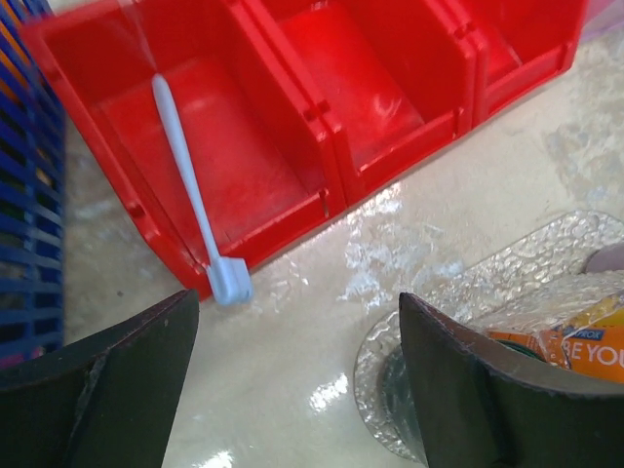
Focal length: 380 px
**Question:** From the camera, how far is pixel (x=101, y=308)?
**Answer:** 0.261 m

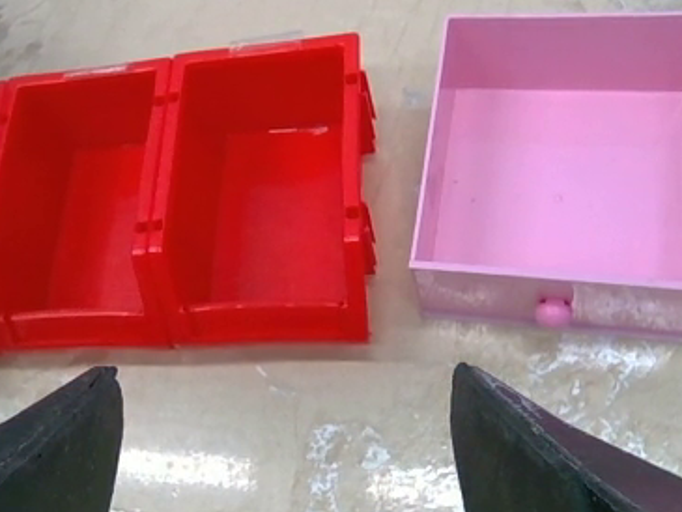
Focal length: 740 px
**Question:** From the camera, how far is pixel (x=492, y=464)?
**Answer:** 0.117 m

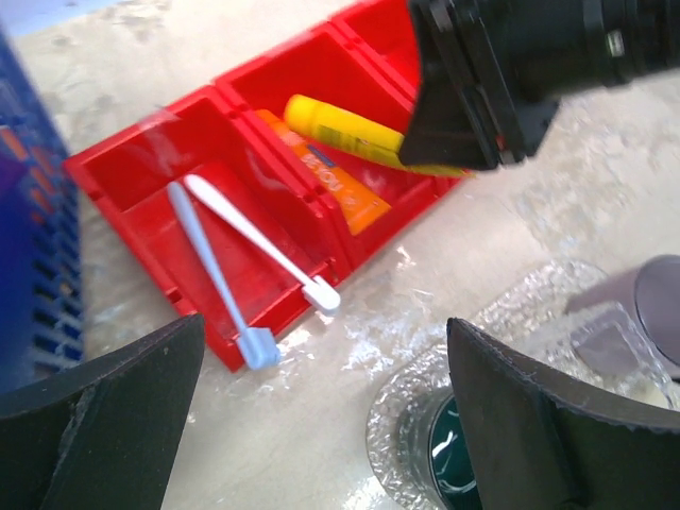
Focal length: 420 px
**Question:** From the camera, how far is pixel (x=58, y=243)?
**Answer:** 0.282 m

